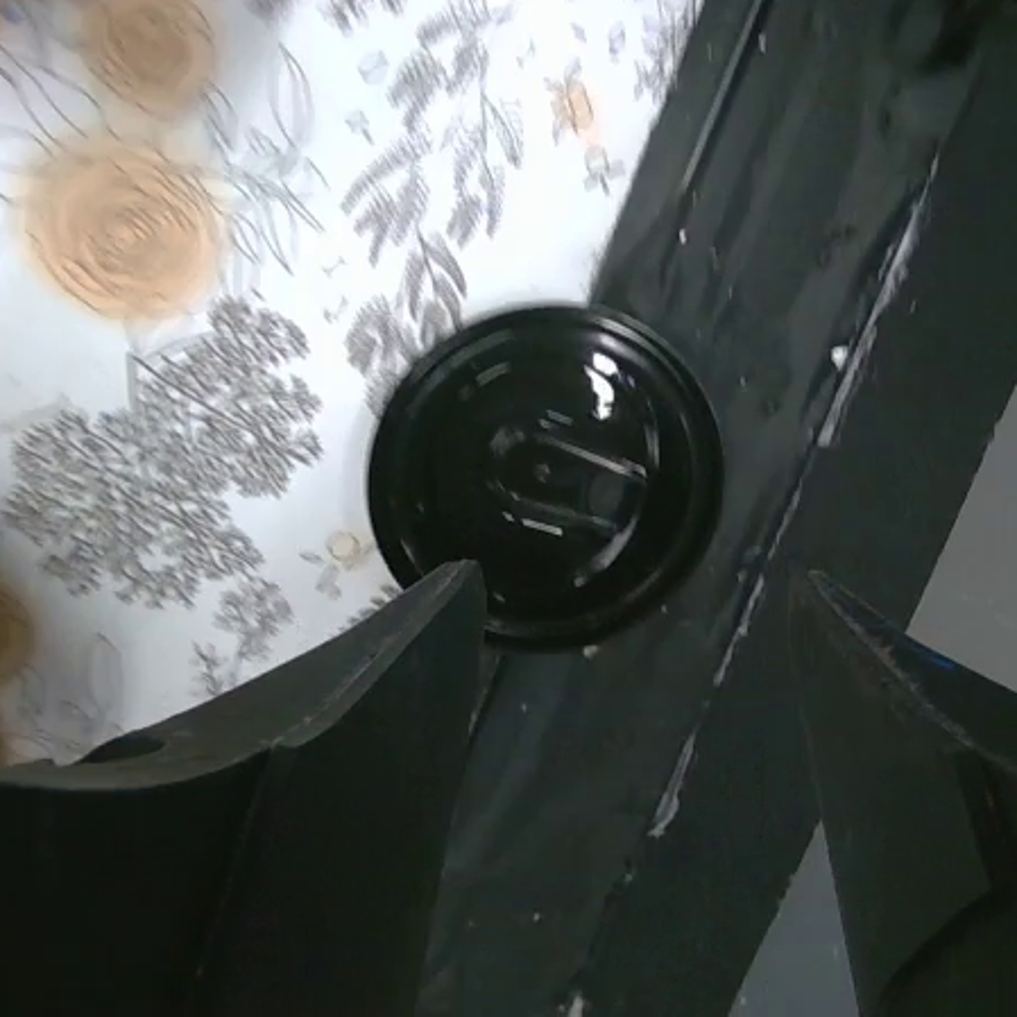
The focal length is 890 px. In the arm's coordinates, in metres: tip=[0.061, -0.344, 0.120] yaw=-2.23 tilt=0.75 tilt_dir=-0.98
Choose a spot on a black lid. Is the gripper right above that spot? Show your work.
Black lid: pixel (547, 451)
Where the gripper would land: (535, 485)
Error right in the picture ≈ 0.004 m
Error up in the picture ≈ 0.009 m
Picture right, in the arm's axes = (cos(yaw), sin(yaw)) = (cos(-2.23), sin(-2.23)) = (-0.612, -0.790)
Picture up, in the arm's axes = (-sin(yaw), cos(yaw)) = (0.790, -0.612)
Move = error right × picture right + error up × picture up = 0.004 × (-0.612, -0.790) + 0.009 × (0.790, -0.612) = (0.005, -0.009) m
Target = tip + move = (0.061, -0.344) + (0.005, -0.009) = (0.066, -0.353) m
Distance to move = √(0.005² + (-0.009)²) = 0.010 m
Lined up (within 0.02 m)? 0.010 < 0.02, so yes
